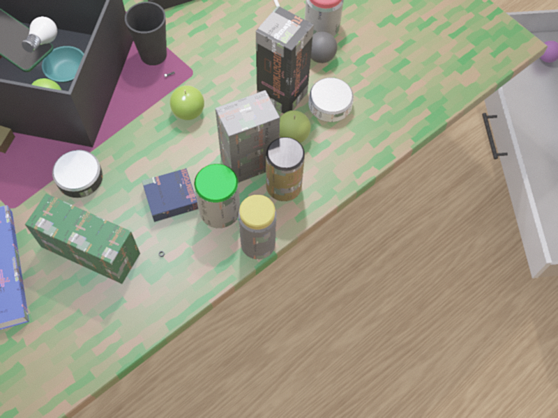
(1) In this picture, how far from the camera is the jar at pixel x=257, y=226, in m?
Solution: about 1.11 metres
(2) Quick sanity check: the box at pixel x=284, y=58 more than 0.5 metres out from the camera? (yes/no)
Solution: yes
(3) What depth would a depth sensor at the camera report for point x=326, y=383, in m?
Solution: about 1.83 metres
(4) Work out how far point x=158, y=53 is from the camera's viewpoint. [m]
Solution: about 1.38 metres
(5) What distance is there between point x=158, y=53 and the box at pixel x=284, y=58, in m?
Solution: about 0.30 metres
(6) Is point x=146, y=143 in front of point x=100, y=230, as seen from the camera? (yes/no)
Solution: no
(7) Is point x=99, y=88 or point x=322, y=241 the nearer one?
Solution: point x=99, y=88
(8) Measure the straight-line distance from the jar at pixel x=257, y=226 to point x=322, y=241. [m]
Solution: about 0.92 metres
